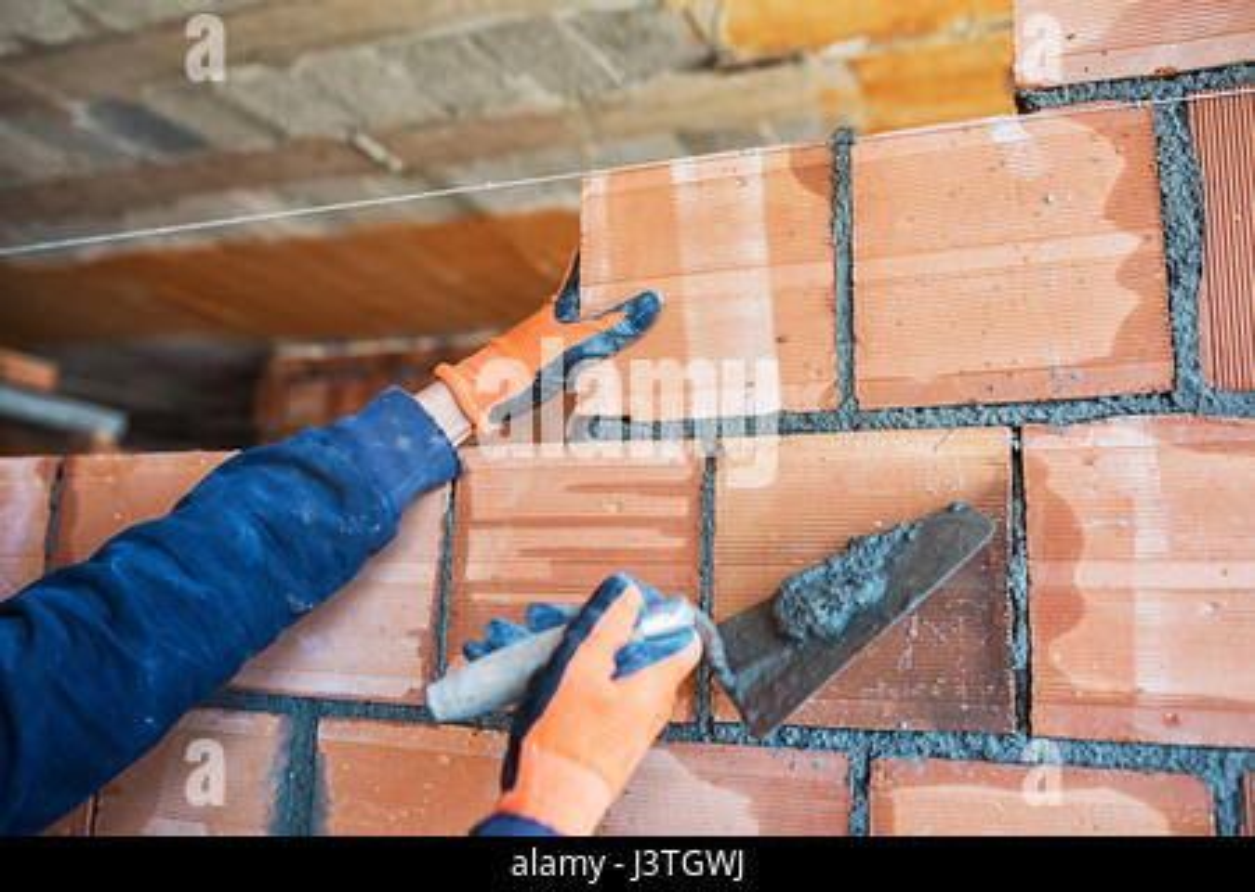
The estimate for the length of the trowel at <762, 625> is 34.0 centimeters.
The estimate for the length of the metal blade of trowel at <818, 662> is 18.1 centimeters.
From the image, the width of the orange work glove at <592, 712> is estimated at 10.2 centimeters.
